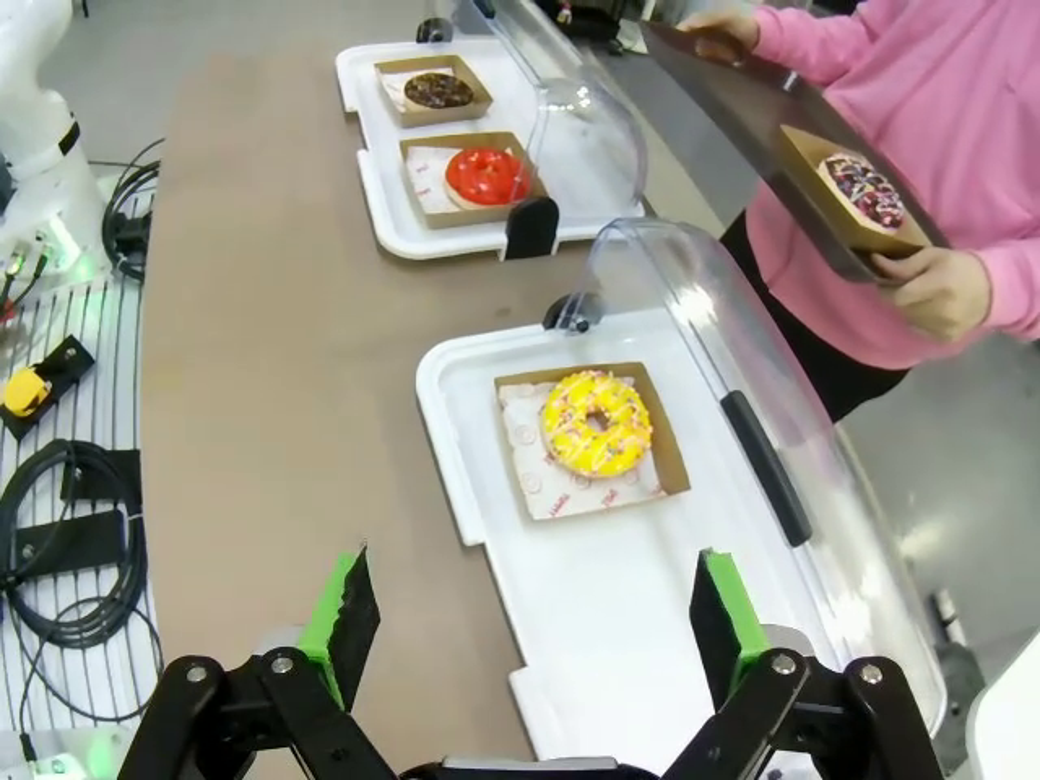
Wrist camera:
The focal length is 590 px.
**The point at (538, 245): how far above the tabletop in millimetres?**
It's 15 millimeters up.

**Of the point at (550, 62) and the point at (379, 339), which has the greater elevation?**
The point at (550, 62) is higher.

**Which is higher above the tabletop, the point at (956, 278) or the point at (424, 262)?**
It's the point at (956, 278).

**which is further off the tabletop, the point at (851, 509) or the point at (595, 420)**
The point at (851, 509) is higher.

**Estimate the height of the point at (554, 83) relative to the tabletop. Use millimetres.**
Its height is 187 millimeters.

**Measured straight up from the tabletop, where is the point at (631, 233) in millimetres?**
It's 180 millimeters up.

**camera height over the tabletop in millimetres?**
The camera is at 449 millimeters.

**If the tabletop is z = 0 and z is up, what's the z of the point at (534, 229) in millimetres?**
It's 38 millimeters up.

